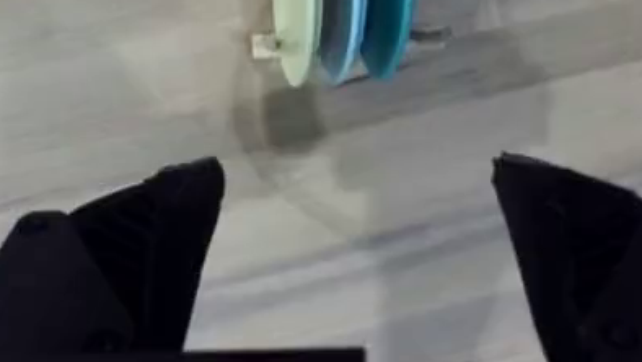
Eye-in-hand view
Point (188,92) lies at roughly 0.401 meters from the camera.
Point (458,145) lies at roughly 0.417 meters from the camera.
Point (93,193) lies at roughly 0.413 meters from the camera.
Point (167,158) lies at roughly 0.410 meters from the camera.
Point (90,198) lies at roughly 0.414 meters from the camera.
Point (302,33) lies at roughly 0.302 meters from the camera.
